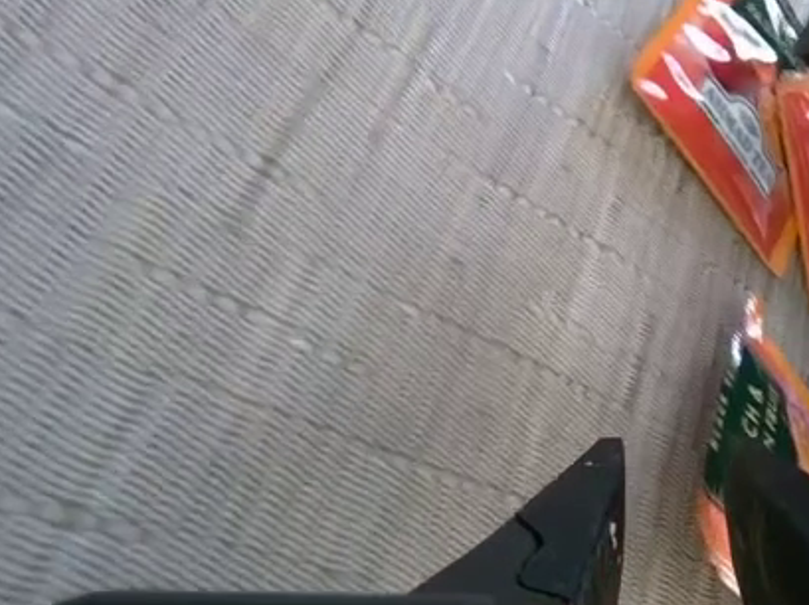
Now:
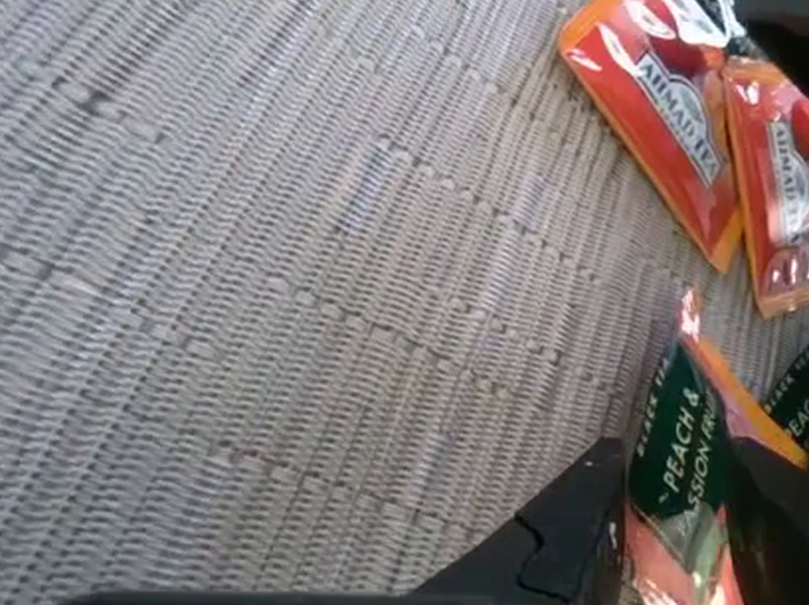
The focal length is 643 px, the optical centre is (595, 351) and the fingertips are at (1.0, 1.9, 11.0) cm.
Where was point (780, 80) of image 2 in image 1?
out of view
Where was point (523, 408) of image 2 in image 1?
[611, 408]
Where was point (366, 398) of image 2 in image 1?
[485, 404]
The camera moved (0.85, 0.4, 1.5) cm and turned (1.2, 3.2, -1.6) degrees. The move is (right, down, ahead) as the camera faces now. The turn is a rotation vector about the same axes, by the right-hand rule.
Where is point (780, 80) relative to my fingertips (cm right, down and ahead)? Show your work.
Same point in image 1: out of view, so can't triangulate
Depth ≈ 17.1 cm
Right of the camera = (x - centre x) · depth / focal length = (780 - 595) · 17.1 / 643 = 4.9 cm
Down from the camera = (y - centre y) · depth / focal length = (80 - 351) · 17.1 / 643 = -7.2 cm
From the fingertips = (right, down, depth) - fingertips = (4.9, -7.2, 17.1) - (1.0, 1.9, 11.0) = (3.9, -9.1, 6.1) cm
Between the fingers? no
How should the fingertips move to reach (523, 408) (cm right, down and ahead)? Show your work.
Same point in image 1: (611, 408)
Lens distortion: small
With the camera's turn undone = (611, 408) rotated by (-1.2, -3.2, 1.6) degrees = (573, 422)
Parallax in x = 573 - 523 = 50 px
Pixels from centre = 573 - 595 = -22 px
Depth = (focal length · move right - pixels from centre · move ahead) / parallax = (643 · 0.85 - (-22) · 1.5) / 50 = (546.55 - (-33)) / 50 = 579.55 / 50 = 11.6 cm
Right of the camera = (x - centre x) · depth / focal length = (523 - 595) · 11.6 / 643 = -1.3 cm
Down from the camera = (y - centre y) · depth / focal length = (408 - 351) · 11.6 / 643 = 1.0 cm
From the fingertips = (right, down, depth) - fingertips = (-1.3, 1.0, 11.6) - (1.0, 1.9, 11.0) = (-2.3, -0.9, 0.6) cm
Between the fingers? maybe
